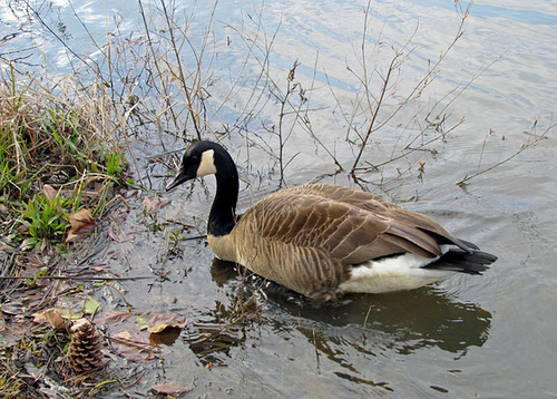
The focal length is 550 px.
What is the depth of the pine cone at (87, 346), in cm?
362.9
